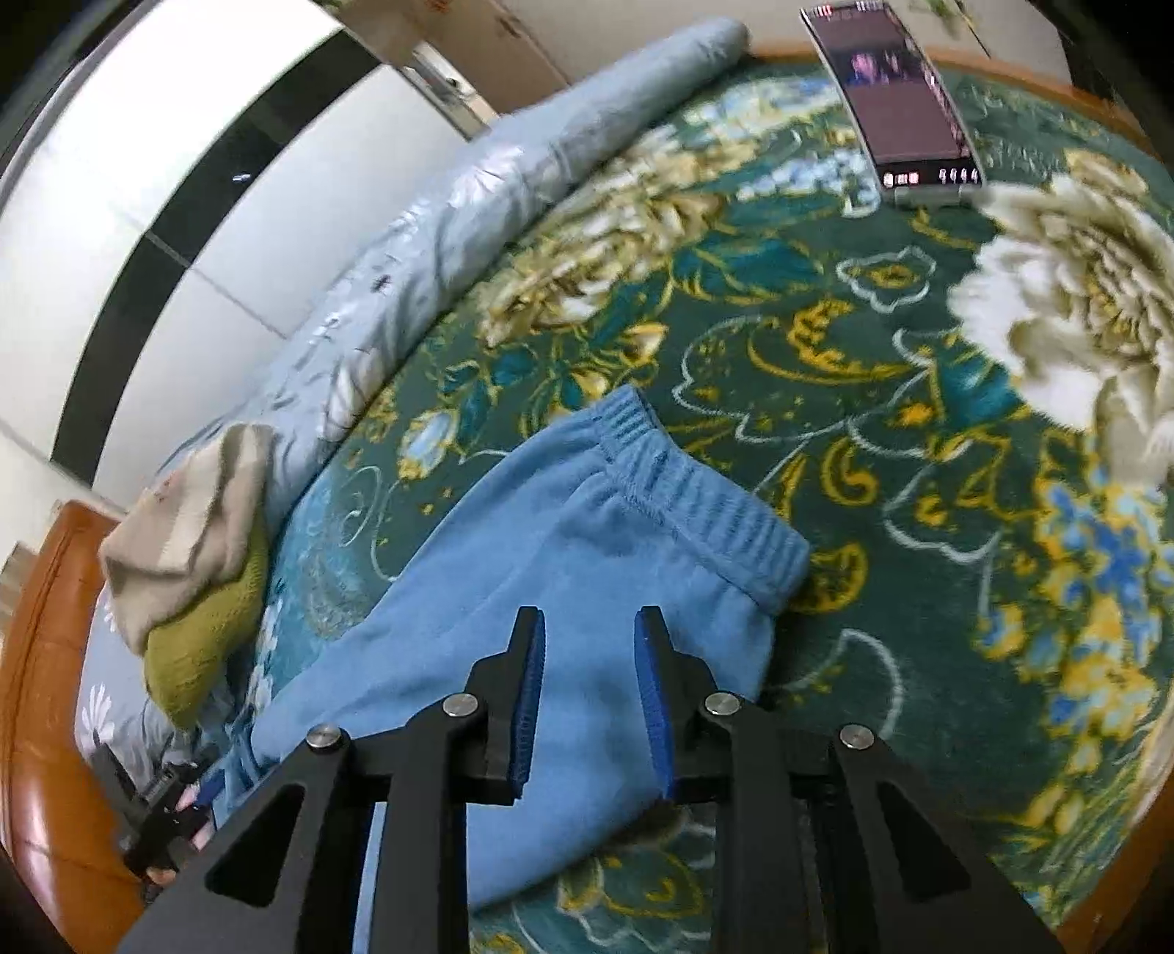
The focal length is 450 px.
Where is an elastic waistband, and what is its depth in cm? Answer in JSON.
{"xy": [735, 534], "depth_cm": 14.8}
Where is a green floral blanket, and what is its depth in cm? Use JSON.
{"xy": [947, 392], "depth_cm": 13.3}
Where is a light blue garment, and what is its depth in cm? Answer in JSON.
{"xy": [596, 521], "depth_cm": 18.2}
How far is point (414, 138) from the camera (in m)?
1.178
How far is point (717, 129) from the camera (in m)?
0.326
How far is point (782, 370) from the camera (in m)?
0.182
